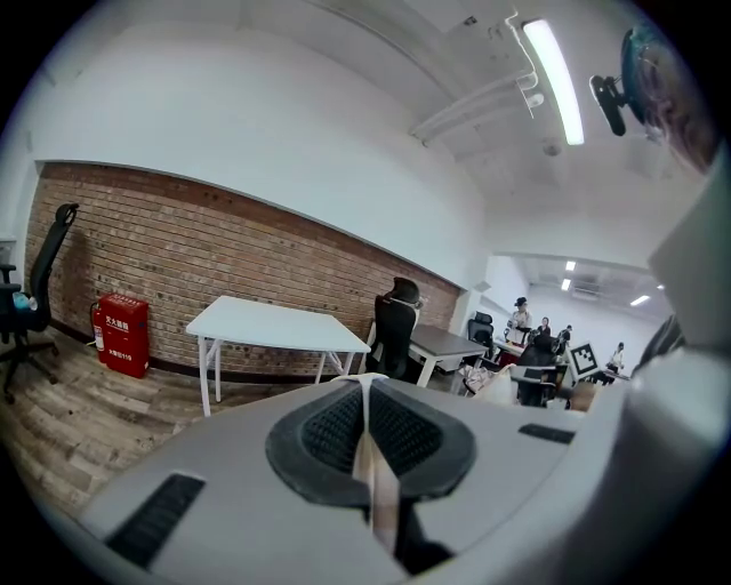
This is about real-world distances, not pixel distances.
Q1. What distance is there between the spot at [465, 312] and the spot at [351, 311]? A rough figure will do.
A1. 7 ft

Q2. How far is the spot at [466, 153] from where the picture was taken? A rough figure will do.
A2. 6 ft

Q3. Please tell me the depth of the spot at [433, 354] as seen from the camera. A rough figure will do.
A3. 4 ft

Q4. Given the spot at [493, 302] and the spot at [444, 309], return the one farther from the camera.
A4. The spot at [493, 302]

Q5. So how far away from us is the spot at [465, 312] in this picture? A rough figure will do.
A5. 8 ft

Q6. Where along the depth axis is the spot at [351, 311], counting from the camera? A rough figure will do.
A6. 5 ft

Q7. What depth does the camera see the spot at [426, 347] at? A rough figure will do.
A7. 4 ft

Q8. Kindly provide the distance between the spot at [444, 309] and the spot at [426, 347]. A rough figure will do.
A8. 5 ft

